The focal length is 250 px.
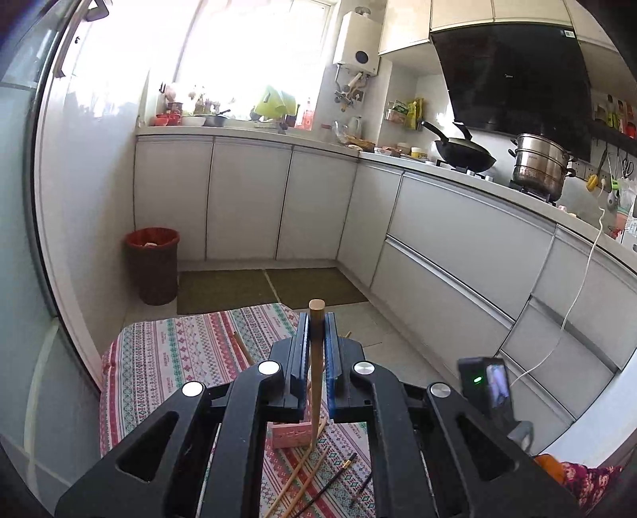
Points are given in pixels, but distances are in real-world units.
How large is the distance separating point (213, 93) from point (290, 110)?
593mm

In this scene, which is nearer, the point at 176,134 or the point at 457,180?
the point at 457,180

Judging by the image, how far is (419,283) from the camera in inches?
37.90

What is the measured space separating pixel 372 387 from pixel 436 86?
1.96m

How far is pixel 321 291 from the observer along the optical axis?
1342 millimetres

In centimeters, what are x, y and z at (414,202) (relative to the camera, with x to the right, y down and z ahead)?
(40.9, -24.8, 97.7)

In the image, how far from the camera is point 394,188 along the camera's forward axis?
1.08 metres

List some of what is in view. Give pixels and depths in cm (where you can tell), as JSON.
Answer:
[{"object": "red bin", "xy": [153, 265], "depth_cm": 85.1}, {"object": "steel pot", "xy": [539, 167]}, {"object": "wok", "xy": [464, 153], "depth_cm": 90.0}, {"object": "gold band", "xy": [346, 464]}, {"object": "pink holder", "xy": [290, 434], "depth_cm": 31.1}, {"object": "striped tablecloth", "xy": [167, 358], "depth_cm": 43.9}]

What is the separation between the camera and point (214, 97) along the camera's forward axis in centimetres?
130.9

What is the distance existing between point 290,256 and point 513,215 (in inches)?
45.96

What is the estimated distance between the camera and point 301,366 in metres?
0.08

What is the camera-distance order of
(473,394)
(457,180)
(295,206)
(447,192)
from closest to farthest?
(473,394) < (457,180) < (447,192) < (295,206)

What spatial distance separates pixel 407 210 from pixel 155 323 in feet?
3.37

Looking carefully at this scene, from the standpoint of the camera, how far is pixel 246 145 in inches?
41.39

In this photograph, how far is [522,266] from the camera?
0.56m

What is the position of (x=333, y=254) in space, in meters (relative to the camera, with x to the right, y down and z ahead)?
(0.094, -0.035, 1.566)

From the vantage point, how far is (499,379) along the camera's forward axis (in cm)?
16.8

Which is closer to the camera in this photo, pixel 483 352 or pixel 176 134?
pixel 483 352
